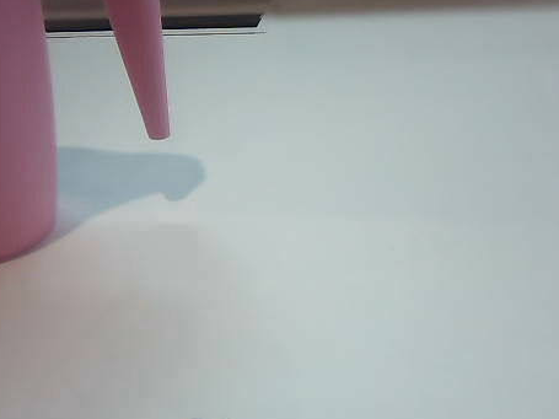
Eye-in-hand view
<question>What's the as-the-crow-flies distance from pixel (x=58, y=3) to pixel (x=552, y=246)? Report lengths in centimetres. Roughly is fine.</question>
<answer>70cm</answer>
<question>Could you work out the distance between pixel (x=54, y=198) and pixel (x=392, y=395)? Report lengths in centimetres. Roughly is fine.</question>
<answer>23cm</answer>
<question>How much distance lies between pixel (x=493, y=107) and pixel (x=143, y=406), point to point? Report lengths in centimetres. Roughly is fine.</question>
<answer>35cm</answer>
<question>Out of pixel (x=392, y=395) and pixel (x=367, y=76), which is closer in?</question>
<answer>pixel (x=392, y=395)</answer>
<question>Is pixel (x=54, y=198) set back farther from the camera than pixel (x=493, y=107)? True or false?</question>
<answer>false</answer>
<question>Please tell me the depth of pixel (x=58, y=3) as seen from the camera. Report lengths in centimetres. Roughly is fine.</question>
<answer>75cm</answer>
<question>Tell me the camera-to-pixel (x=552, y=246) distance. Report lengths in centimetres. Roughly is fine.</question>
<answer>31cm</answer>
